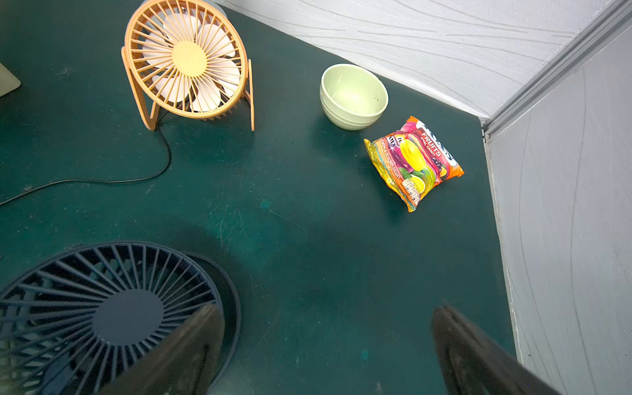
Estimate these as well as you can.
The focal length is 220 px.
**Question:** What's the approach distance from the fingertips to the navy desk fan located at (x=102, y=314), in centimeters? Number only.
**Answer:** 3.3

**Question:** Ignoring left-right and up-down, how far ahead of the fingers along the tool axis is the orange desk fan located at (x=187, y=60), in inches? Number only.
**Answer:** 10.0

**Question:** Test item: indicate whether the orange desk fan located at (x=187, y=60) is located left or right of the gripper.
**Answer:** left

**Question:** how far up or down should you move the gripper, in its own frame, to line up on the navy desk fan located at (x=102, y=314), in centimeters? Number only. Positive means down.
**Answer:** 4.4

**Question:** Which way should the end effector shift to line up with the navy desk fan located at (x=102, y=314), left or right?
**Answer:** left

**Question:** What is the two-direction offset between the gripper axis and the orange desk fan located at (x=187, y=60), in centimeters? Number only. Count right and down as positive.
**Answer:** (-17.4, -10.3)

